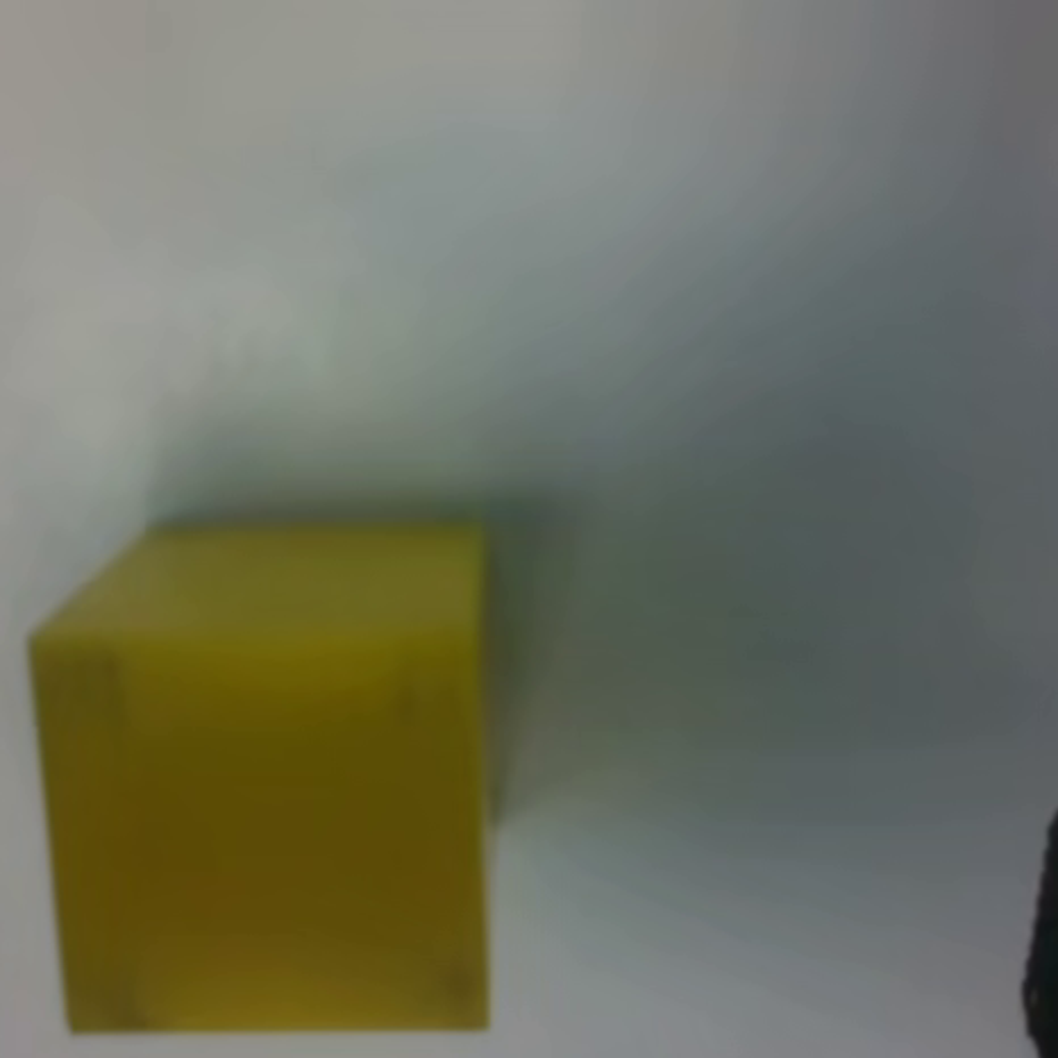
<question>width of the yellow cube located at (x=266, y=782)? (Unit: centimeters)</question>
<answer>4.0 cm</answer>
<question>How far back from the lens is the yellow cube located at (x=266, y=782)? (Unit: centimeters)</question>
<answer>12.2 cm</answer>
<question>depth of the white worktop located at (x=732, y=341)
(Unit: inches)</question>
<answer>5.7 in</answer>
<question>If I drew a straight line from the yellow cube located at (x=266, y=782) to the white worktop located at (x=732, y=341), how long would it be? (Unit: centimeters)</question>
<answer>6.7 cm</answer>
